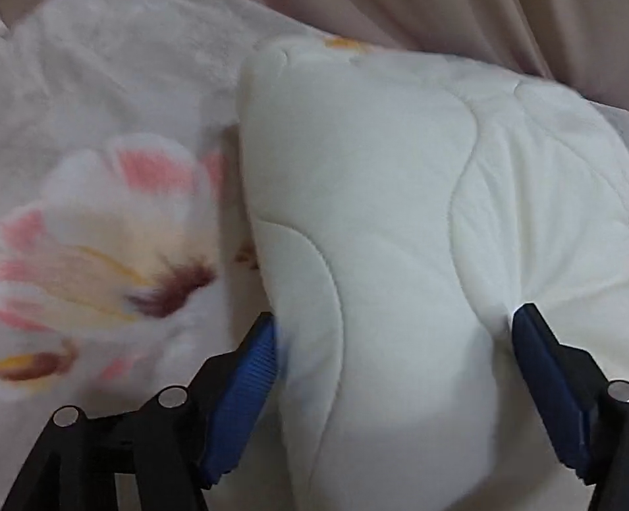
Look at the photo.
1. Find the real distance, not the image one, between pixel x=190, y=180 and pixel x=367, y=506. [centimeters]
~23.1cm
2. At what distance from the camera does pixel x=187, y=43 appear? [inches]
13.2in from the camera.
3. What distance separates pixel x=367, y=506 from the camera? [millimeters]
It's roughly 95mm from the lens.
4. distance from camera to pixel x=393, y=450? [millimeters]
Looks like 100mm.
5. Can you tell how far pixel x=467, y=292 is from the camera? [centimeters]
I'd estimate 11.7cm.
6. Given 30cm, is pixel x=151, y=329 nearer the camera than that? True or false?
true
